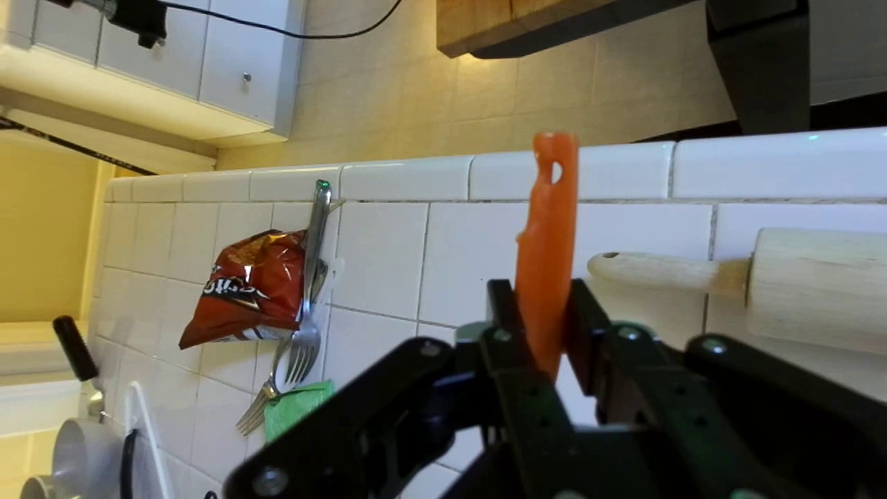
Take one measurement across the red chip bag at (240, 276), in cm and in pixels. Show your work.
Real span ≈ 10.2 cm
Opposite edges: (237, 242), (248, 339)
Apparent span = sqrt((248 - 237)^2 + (339 - 242)^2) = 98 px
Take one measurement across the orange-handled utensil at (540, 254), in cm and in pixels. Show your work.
Real span ≈ 1.7 cm
Opposite edges: (518, 252), (572, 257)
Apparent span = sqrt((572 - 518)^2 + (257 - 252)^2) = 54 px
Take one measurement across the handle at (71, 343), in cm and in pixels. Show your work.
Real span ≈ 11.6 cm
Opposite edges: (59, 317), (89, 379)
Apparent span = sqrt((89 - 59)^2 + (379 - 317)^2) = 69 px
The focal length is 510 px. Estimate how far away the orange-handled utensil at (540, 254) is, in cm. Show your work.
Depth = focal length * real span / apparent span = 510 * 1.7 / 54 = 16.1 cm
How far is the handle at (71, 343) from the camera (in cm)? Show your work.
Depth = focal length * real span / apparent span = 510 * 11.6 / 69 = 85.7 cm
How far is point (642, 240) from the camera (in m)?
0.336
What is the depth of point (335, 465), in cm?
8.6
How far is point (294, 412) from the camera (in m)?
0.487
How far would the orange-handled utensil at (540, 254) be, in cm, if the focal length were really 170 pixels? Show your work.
Depth = focal length * real span / apparent span = 170 * 1.7 / 54 = 5.4 cm
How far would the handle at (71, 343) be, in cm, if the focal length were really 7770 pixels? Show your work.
Depth = focal length * real span / apparent span = 7770 * 11.6 / 69 = 1306.3 cm
